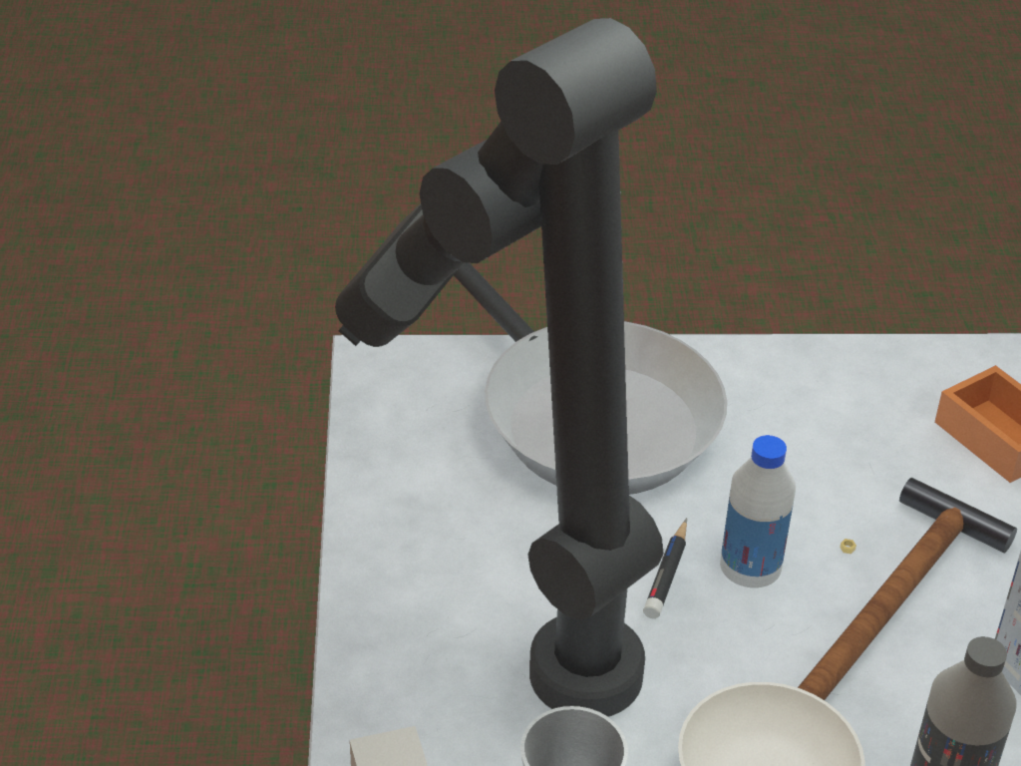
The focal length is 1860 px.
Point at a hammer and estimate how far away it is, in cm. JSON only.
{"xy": [906, 576], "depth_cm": 168.9}
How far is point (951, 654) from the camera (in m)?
1.65
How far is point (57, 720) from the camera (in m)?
2.37
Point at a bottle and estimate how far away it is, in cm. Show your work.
Location: (758, 516)
Endpoints: (728, 506), (790, 516)
Size in the image = √((790 − 728)² + (516 − 506)²) = 63 px
Actual size ≈ 5.6 cm
Depth = focal length × actual size ÷ size in the image = 1860 × 5.6 ÷ 63 = 165.3 cm
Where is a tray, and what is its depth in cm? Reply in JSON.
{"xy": [986, 419], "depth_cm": 183.1}
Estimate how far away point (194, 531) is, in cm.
263.2
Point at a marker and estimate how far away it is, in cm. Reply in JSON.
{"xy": [666, 573], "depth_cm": 169.8}
